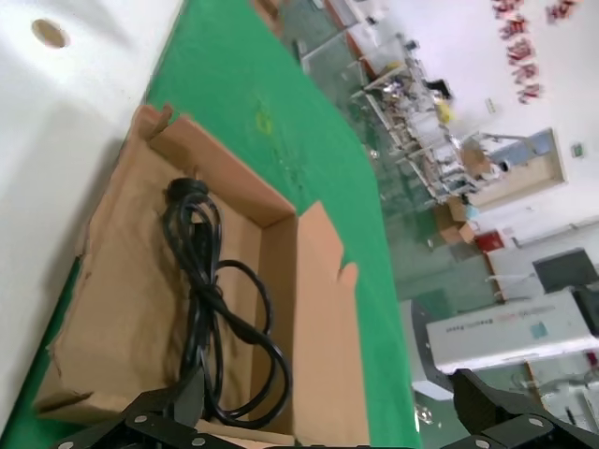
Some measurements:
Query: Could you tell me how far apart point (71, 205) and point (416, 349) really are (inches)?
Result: 84.1
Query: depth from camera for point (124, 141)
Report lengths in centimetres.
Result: 34.1
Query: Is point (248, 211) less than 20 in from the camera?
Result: Yes
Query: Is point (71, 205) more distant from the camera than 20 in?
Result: No
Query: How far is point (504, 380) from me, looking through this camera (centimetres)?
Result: 448.0
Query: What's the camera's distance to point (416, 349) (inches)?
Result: 82.9
